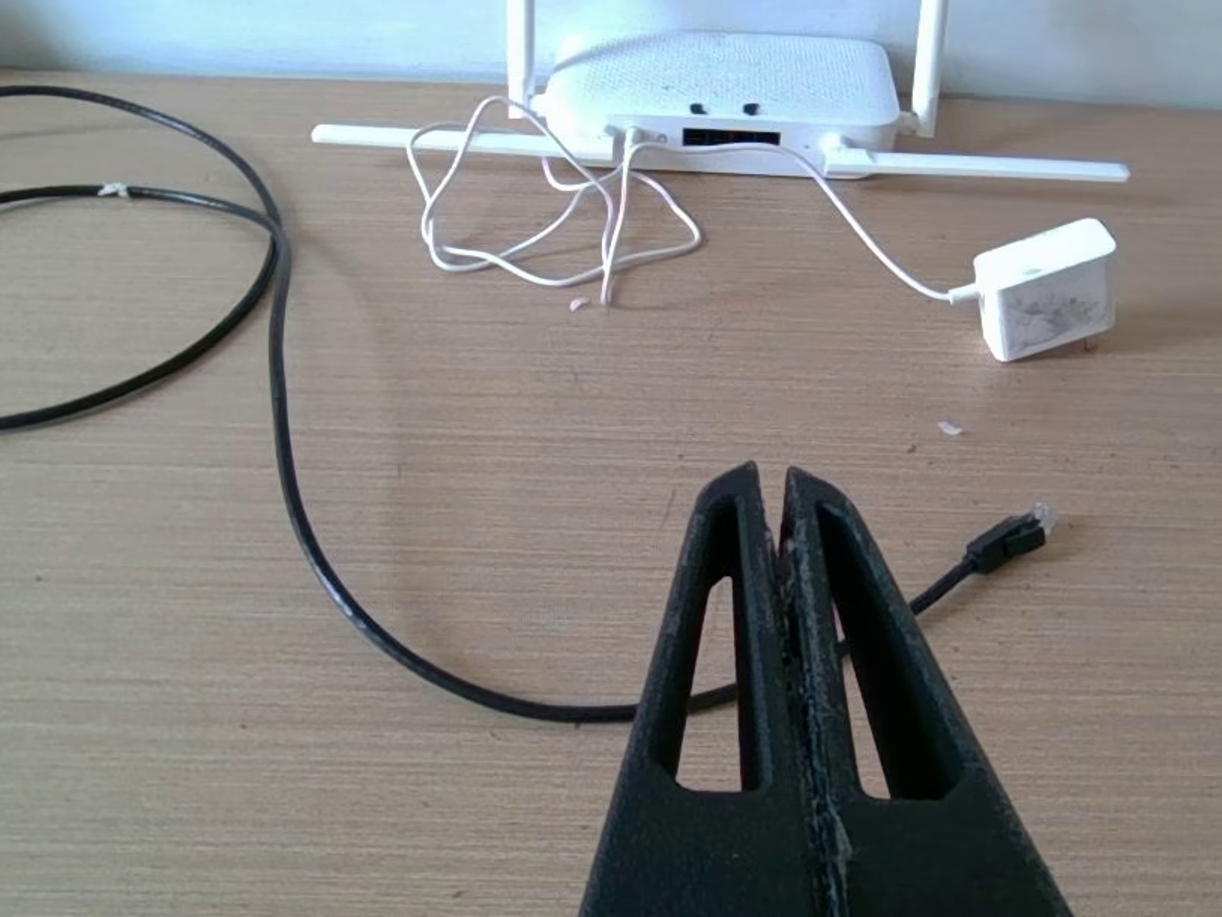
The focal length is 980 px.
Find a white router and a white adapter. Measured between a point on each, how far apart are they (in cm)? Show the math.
White router: pixel (721, 98), depth ≈ 57.1 cm
White adapter: pixel (1045, 287), depth ≈ 43.0 cm
Gap in the image plane ≈ 20.1 cm
Depth gap = 57.1 − 43.0 = 14.1 cm
Distance = √(gap in the image plane² + depth gap²) = √(20.1² + 14.1²) = 24.6 cm
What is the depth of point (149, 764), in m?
0.310
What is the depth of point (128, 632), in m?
0.340
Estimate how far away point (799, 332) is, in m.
0.465
